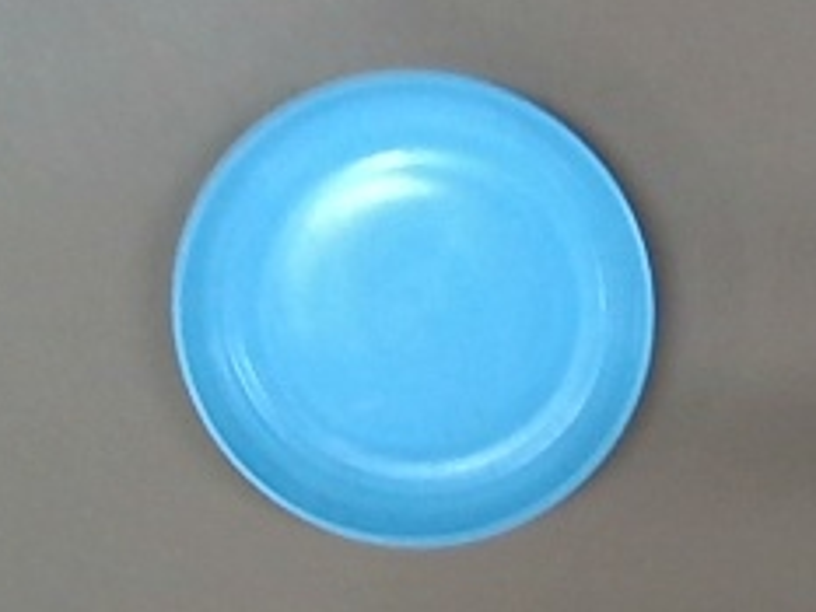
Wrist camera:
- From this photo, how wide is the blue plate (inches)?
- 7.8 inches
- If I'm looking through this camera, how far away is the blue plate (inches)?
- 23.0 inches
